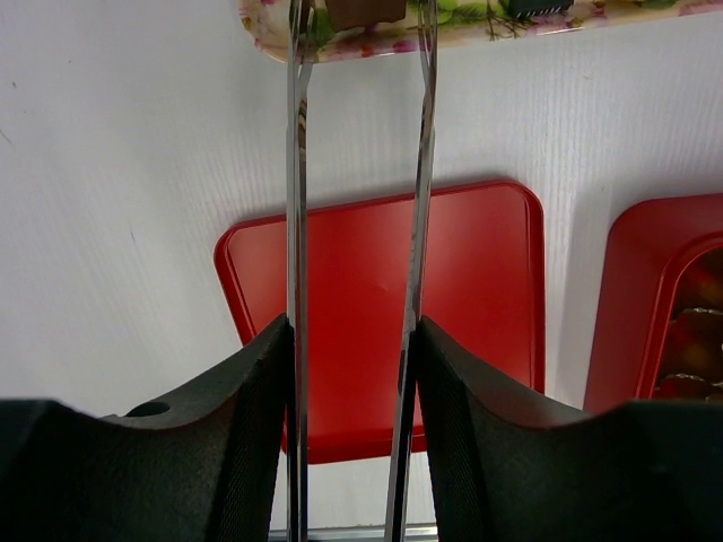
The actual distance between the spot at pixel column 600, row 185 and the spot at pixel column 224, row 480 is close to 24.5 centimetres.
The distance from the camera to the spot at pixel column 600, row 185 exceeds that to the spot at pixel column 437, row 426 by 14.5 centimetres.
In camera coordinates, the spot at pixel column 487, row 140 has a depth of 23.2 centimetres.
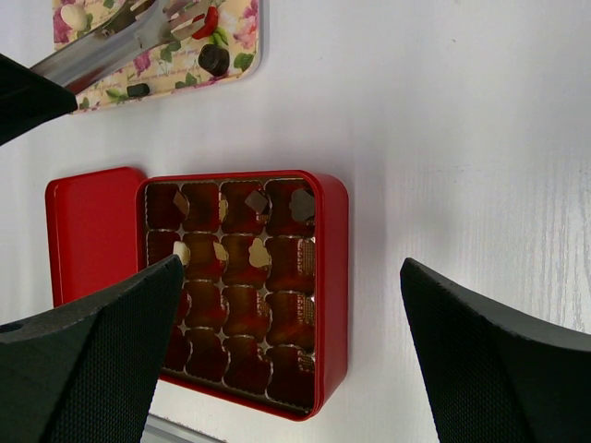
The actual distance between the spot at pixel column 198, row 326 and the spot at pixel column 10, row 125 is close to 20.1 centimetres.
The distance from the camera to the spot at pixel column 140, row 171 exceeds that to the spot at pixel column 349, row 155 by 11.0 centimetres.
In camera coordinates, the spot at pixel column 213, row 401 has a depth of 37.3 centimetres.
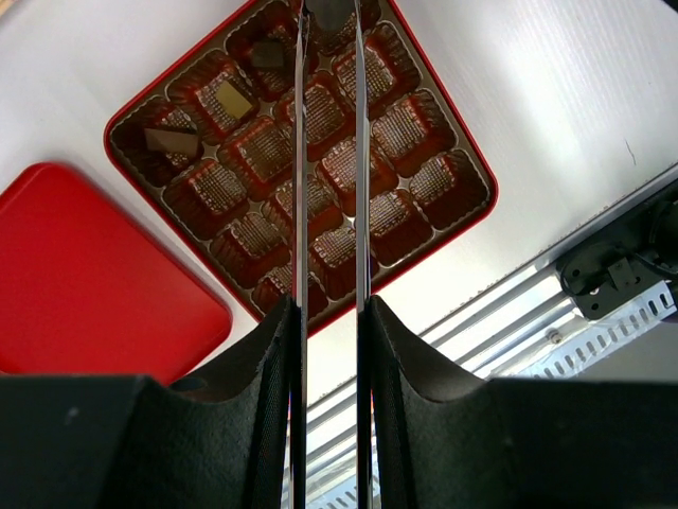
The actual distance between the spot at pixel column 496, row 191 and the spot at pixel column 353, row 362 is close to 19.1 centimetres.
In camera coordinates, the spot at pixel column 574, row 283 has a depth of 34.9 centimetres.
